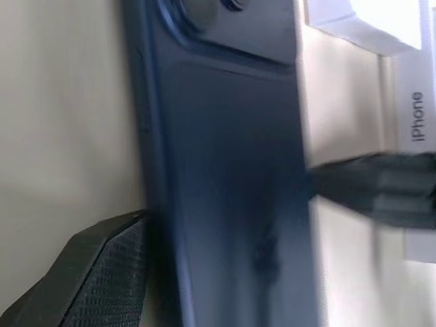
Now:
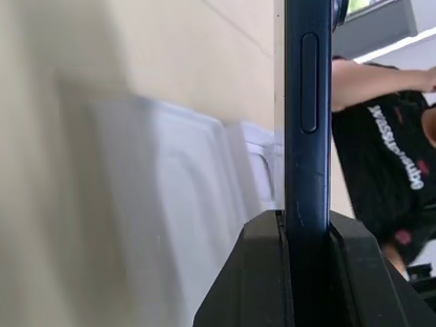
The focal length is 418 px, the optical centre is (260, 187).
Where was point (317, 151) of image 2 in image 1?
moved
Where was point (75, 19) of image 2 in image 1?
out of view
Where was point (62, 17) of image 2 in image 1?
out of view
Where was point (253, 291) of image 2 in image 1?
on the gripper
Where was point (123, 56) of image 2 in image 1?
out of view
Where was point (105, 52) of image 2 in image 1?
out of view
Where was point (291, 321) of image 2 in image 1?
on the gripper
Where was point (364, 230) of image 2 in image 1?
on the gripper
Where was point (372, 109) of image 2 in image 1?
out of view
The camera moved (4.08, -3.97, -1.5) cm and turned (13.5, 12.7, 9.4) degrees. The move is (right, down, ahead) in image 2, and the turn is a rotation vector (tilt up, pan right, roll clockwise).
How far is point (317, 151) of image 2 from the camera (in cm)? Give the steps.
Match in image 1: it moved, so can't triangulate
Depth ≈ 7.9 cm
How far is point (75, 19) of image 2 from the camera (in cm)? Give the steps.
Match in image 1: out of view, so can't triangulate
Depth ≈ 21.0 cm
